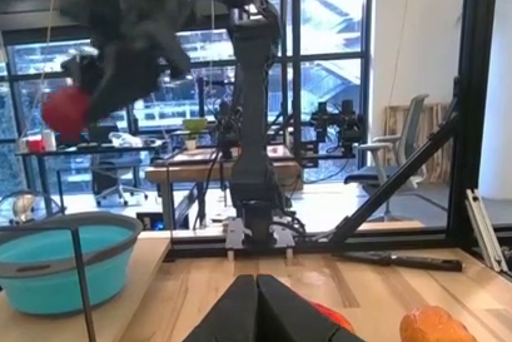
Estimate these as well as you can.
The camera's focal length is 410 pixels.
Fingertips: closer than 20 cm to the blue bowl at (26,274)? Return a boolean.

False

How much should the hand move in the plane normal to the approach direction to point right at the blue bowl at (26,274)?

Left 20.2 cm and down 12.7 cm

